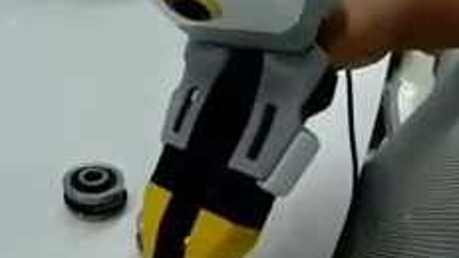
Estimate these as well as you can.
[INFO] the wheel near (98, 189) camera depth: 26.6 centimeters
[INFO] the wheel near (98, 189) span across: 4.2 centimeters
